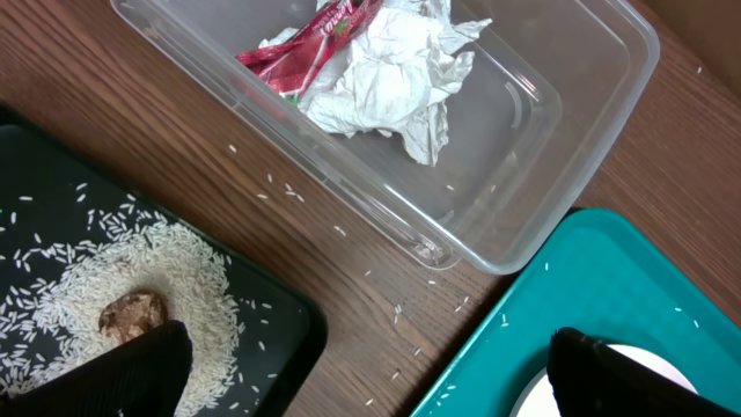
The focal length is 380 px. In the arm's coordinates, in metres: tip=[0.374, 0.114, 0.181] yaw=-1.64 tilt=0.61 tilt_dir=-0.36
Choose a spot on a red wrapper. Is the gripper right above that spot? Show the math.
Red wrapper: pixel (307, 46)
Where the gripper would land: (319, 286)
Gap right in the image ≈ -0.016 m
Gap up in the image ≈ 0.154 m
Image right, in the arm's axes = (cos(yaw), sin(yaw)) = (cos(-1.64), sin(-1.64)) = (-0.069, -0.998)
Image up, in the arm's axes = (-sin(yaw), cos(yaw)) = (0.998, -0.069)
Move = gap right × image right + gap up × image up = -0.016 × (-0.069, -0.998) + 0.154 × (0.998, -0.069) = (0.155, 0.005) m
New position = tip + move = (0.374, 0.114) + (0.155, 0.005) = (0.529, 0.119) m
Length of the move = √(0.155² + 0.005²) = 0.155 m
Lined up (within 0.02 m)? 0.155 ≥ 0.02, so no
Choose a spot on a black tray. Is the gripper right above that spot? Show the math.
Black tray: pixel (48, 197)
Where the gripper would land: (319, 286)
Gap right in the image ≈ -0.182 m
Gap up in the image ≈ 0.059 m
Image right, in the arm's axes = (cos(yaw), sin(yaw)) = (cos(-1.64), sin(-1.64)) = (-0.069, -0.998)
Image up, in the arm's axes = (-sin(yaw), cos(yaw)) = (0.998, -0.069)
Move = gap right × image right + gap up × image up = -0.182 × (-0.069, -0.998) + 0.059 × (0.998, -0.069) = (0.071, 0.178) m
New position = tip + move = (0.374, 0.114) + (0.071, 0.178) = (0.445, 0.292) m
Length of the move = √(0.071² + 0.178²) = 0.192 m
Lined up (within 0.02 m)? 0.192 ≥ 0.02, so no
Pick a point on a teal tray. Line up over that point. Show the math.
Teal tray: pixel (601, 266)
Where the gripper would land: (319, 286)
Gap right in the image ≈ 0.236 m
Gap up in the image ≈ 0.014 m
Image right, in the arm's axes = (cos(yaw), sin(yaw)) = (cos(-1.64), sin(-1.64)) = (-0.069, -0.998)
Image up, in the arm's axes = (-sin(yaw), cos(yaw)) = (0.998, -0.069)
Move = gap right × image right + gap up × image up = 0.236 × (-0.069, -0.998) + 0.014 × (0.998, -0.069) = (-0.002, -0.236) m
New position = tip + move = (0.374, 0.114) + (-0.002, -0.236) = (0.372, -0.122) m
Length of the move = √((-0.002)² + (-0.236)²) = 0.236 m
Lined up already (within 0.02 m)? 0.236 ≥ 0.02, so no
